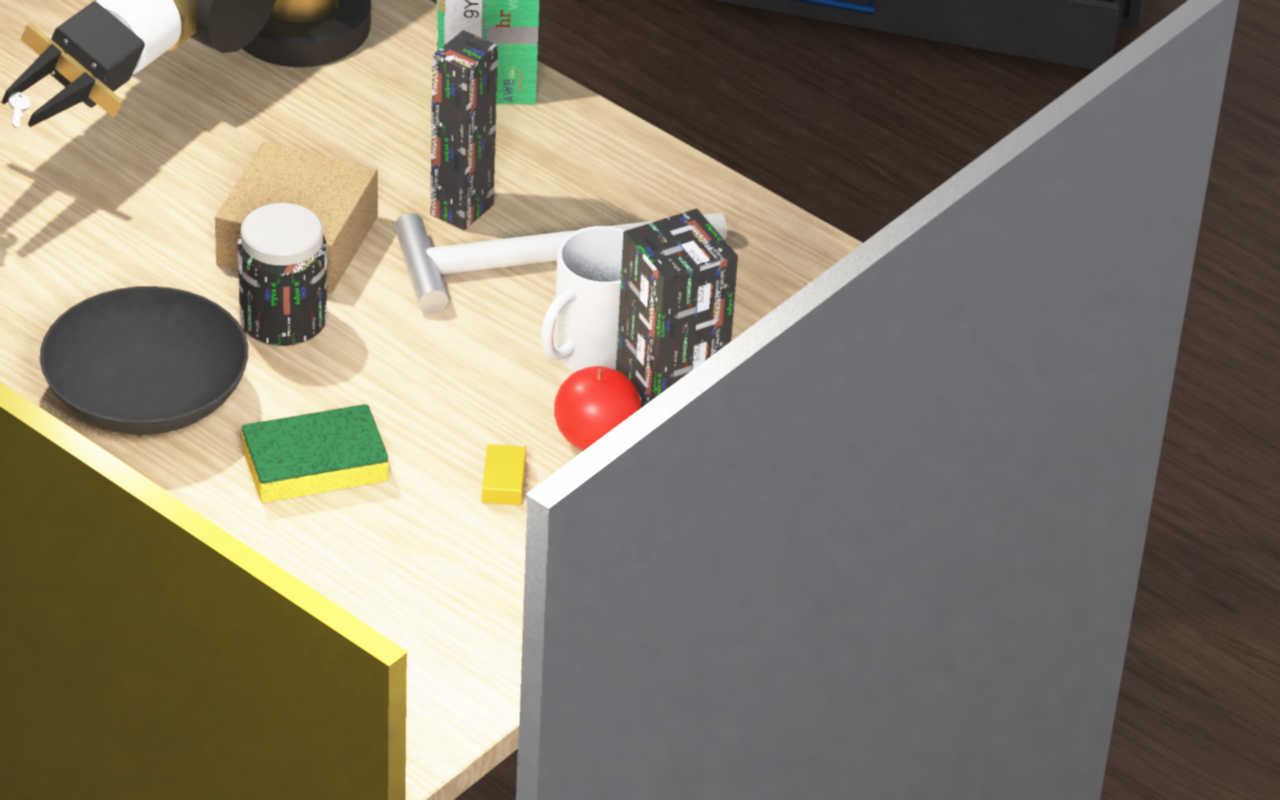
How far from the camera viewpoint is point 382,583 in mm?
3399

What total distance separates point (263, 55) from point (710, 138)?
143.6cm

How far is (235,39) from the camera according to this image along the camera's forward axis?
379.6 centimetres

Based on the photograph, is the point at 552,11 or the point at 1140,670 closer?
the point at 1140,670

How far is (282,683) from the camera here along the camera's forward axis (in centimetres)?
317.4

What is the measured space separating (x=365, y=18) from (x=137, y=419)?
1.890 ft

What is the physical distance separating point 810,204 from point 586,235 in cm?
161.7

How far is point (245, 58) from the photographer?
3922 millimetres

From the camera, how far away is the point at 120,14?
3.69 m

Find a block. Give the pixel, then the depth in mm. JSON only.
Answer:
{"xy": [504, 474], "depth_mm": 3478}

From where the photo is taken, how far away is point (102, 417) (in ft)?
11.36

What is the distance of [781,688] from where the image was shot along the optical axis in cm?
325.7

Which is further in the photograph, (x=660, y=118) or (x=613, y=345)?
(x=660, y=118)

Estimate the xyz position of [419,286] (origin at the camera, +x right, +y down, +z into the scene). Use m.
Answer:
(-0.195, -0.100, 3.649)

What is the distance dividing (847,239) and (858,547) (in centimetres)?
57.8

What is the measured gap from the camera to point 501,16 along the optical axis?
12.526 feet

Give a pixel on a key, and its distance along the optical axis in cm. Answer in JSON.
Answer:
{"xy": [19, 106], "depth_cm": 362.7}

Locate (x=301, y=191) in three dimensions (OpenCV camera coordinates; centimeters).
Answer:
(-30.2, -18.6, 368.6)

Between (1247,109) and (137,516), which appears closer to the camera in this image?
(137,516)
